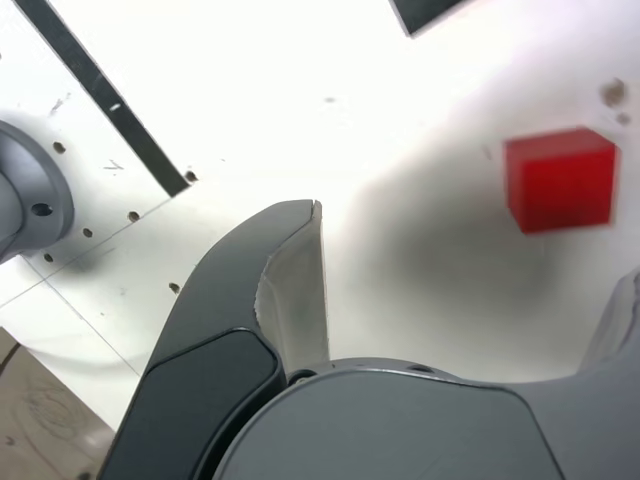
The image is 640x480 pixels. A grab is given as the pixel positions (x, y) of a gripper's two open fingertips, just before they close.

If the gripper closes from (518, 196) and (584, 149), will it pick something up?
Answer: No

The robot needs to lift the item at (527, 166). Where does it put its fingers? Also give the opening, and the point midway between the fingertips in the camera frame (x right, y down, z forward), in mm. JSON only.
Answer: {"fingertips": [[547, 103], [549, 234]], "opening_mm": 75, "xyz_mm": [126, -36, 210]}

